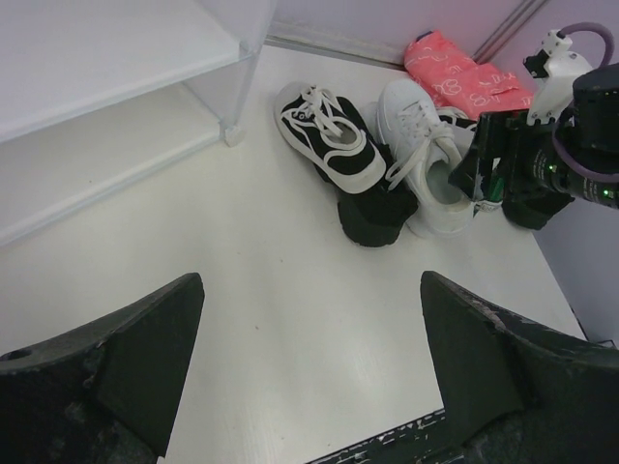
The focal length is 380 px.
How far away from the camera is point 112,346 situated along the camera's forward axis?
0.271 ft

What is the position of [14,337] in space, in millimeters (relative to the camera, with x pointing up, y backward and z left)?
(-106, -372, 300)

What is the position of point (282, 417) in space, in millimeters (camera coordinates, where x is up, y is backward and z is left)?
(-220, -444, 39)

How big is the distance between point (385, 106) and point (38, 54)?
458 mm

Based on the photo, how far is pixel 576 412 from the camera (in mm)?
60

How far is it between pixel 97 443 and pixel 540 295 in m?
0.840

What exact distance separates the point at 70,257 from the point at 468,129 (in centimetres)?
59.6

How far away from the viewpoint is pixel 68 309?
0.402 metres

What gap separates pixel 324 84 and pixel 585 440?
76.8 cm

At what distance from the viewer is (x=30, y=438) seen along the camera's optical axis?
61mm

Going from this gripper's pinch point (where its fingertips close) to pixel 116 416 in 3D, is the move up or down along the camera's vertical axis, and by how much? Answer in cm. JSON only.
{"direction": "down", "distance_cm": 2.3}

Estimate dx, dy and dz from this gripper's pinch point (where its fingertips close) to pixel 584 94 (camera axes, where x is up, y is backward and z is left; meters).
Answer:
(0.124, -0.136, -0.208)

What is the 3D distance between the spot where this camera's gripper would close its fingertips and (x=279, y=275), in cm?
38.1

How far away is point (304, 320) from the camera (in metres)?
0.510

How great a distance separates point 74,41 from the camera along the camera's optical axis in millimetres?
372

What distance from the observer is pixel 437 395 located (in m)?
0.544

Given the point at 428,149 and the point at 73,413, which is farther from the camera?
the point at 428,149

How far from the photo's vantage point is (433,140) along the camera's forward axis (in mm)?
553

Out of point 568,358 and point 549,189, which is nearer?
point 568,358

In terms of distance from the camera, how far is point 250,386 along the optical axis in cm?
44.5

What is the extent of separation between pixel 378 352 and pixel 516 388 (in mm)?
481

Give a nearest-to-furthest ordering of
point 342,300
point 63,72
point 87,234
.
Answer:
point 63,72
point 87,234
point 342,300

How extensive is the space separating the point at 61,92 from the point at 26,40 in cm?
6.5

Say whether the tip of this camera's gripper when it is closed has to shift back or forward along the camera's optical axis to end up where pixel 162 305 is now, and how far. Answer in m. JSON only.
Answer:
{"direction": "back", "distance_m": 0.040}

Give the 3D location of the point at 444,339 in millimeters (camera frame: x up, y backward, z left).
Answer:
(-35, -121, -41)

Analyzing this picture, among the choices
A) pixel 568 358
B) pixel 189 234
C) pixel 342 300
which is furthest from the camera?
pixel 342 300

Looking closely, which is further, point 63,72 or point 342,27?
point 342,27
